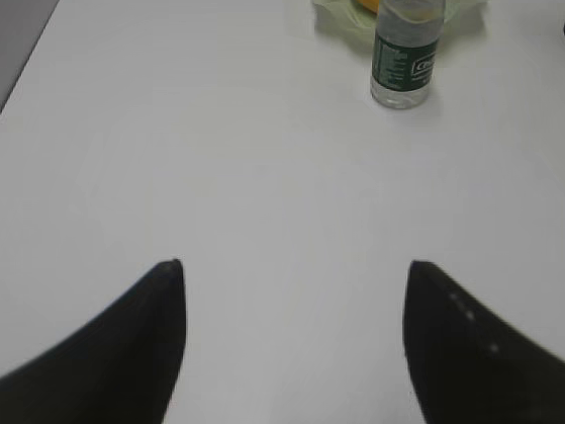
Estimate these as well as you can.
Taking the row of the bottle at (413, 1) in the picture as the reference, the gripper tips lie below it.
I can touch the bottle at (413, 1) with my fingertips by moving 0.107 m right, 0.049 m up and 0.344 m forward.
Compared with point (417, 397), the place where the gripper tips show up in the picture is higher.
